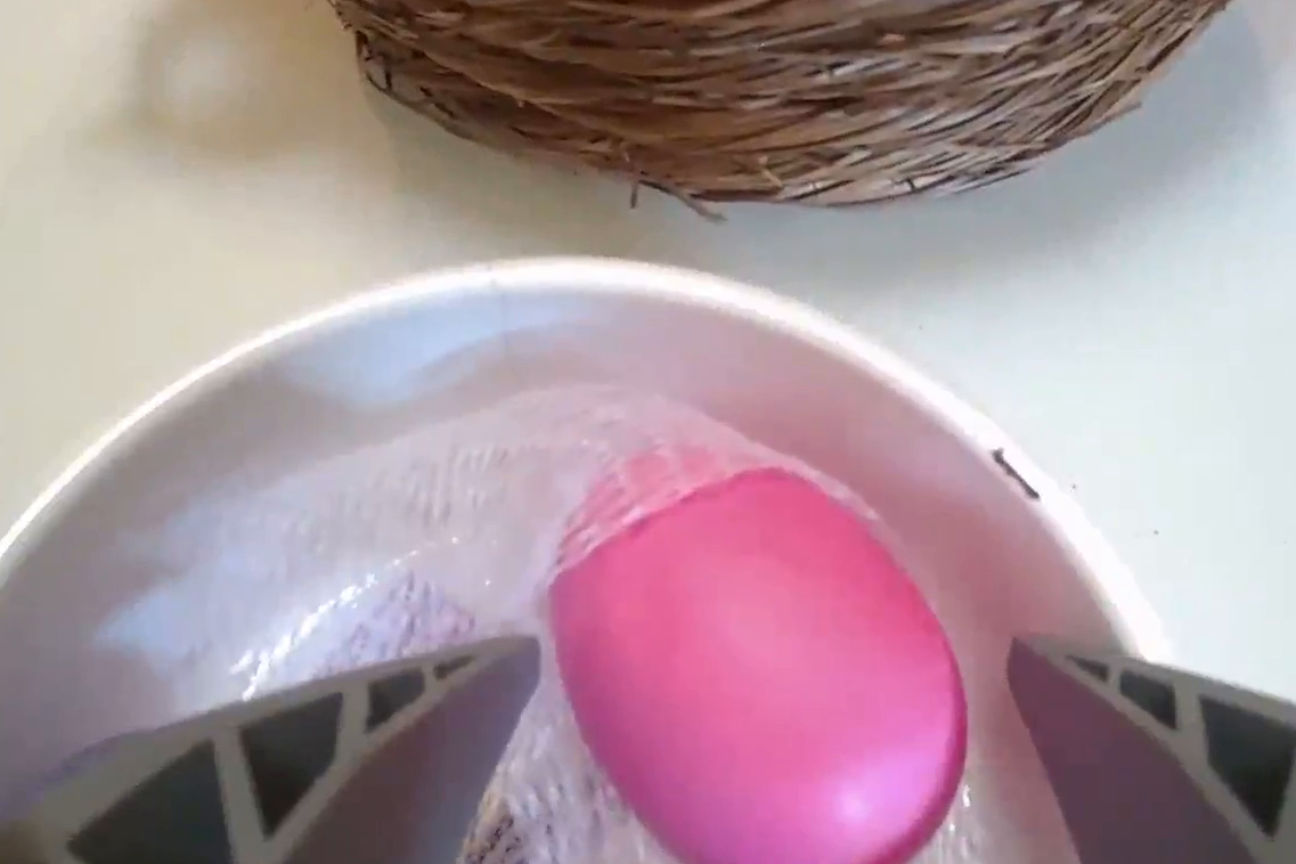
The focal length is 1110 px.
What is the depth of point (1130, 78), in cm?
19.8
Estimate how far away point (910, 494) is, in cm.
13.0
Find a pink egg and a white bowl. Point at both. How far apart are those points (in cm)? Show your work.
Pink egg: at (764, 720), depth: about 11.7 cm
White bowl: at (71, 522), depth: about 12.1 cm
Offset in the image plane: about 8.3 cm
Depth offset = 12.1 - 11.7 = 0.4 cm
Straight-line distance = sqrt(offset in the image plane^2 + depth offset^2) = sqrt(8.3^2 + 0.4^2) = 8.3 cm
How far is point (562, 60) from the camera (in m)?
0.169
